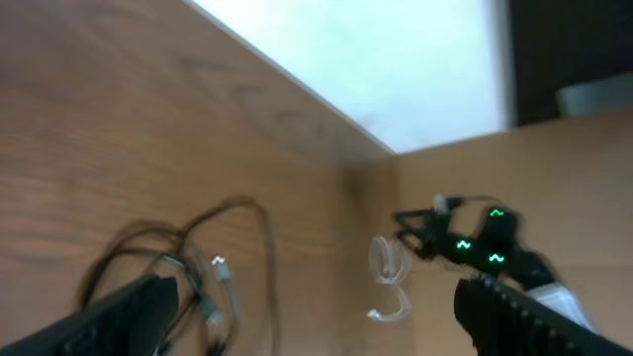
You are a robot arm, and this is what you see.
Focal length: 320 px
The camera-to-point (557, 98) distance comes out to 89.2 centimetres.
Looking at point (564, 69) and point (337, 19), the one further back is point (564, 69).
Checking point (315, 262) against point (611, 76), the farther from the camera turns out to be point (611, 76).
